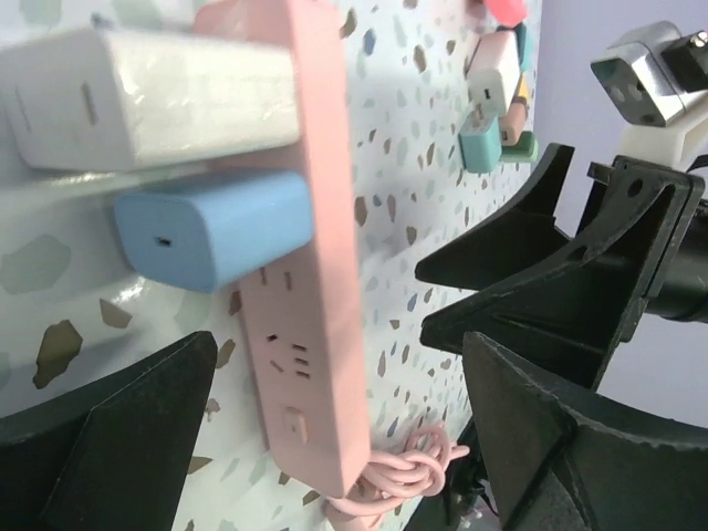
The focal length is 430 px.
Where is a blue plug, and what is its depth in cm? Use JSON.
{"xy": [210, 227], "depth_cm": 10.8}
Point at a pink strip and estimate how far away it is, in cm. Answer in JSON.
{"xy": [321, 332], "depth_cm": 16.1}
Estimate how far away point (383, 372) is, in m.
0.322
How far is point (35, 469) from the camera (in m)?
0.065
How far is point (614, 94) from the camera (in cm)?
21.2
